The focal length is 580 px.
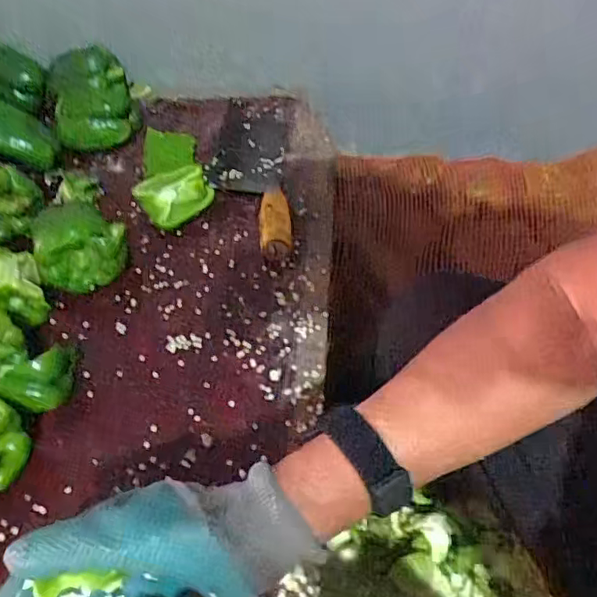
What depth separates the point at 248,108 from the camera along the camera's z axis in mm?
713

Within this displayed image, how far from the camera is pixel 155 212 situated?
1.970 ft

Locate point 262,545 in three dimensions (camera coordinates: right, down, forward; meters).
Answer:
(-0.017, 0.118, 0.277)

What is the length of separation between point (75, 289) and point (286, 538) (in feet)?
1.184

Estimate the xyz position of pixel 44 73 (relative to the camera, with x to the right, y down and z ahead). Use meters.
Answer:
(-0.312, -0.275, 0.709)

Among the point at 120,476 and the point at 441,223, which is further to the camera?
the point at 441,223

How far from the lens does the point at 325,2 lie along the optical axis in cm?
53.3

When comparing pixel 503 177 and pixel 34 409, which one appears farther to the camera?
pixel 503 177

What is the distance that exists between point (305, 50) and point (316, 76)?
7.6cm

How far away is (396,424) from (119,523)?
144 mm

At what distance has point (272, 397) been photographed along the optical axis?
474mm

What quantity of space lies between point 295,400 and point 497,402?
0.200m

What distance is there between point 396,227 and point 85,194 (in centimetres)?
38.2

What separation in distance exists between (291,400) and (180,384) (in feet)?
0.308

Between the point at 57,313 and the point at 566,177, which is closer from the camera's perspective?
the point at 57,313

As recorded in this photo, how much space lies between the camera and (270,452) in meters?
0.446

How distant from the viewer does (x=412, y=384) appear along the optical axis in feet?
1.013

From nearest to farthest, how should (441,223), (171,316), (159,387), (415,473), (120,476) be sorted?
(415,473), (120,476), (159,387), (171,316), (441,223)

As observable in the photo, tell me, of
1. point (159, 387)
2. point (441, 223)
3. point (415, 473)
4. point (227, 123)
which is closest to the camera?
point (415, 473)

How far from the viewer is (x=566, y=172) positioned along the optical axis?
2.316 feet

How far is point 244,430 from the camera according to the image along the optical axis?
455 mm

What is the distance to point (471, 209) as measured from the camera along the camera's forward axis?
733mm

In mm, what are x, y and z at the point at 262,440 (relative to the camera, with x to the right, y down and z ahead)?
(-28, 110, 450)
